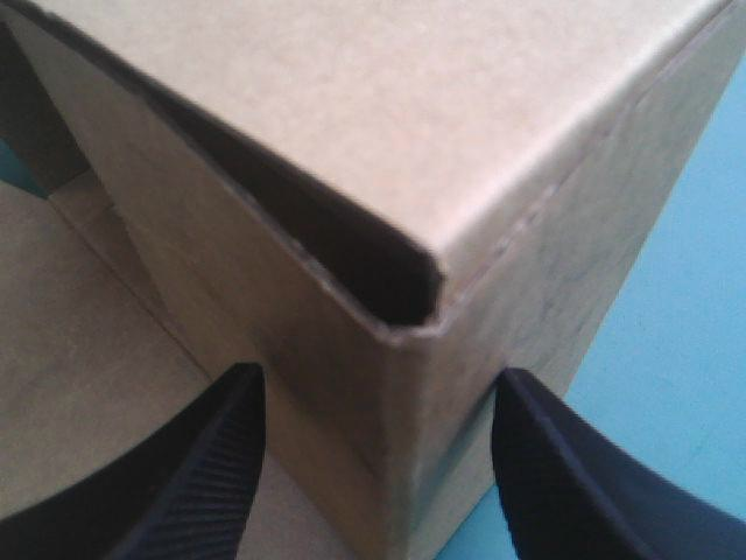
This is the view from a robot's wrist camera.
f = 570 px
Tell the distance of the fingers tips to the box at (389, 201).
1. 6.8cm
2. 3.7cm
3. 12.6cm
1
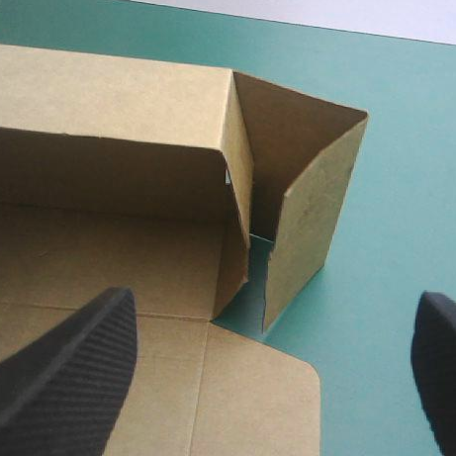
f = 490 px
Tell the distance of the fingers tips to the box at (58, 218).
1. 7.9cm
2. 13.7cm
3. 41.4cm
4. 23.8cm
3
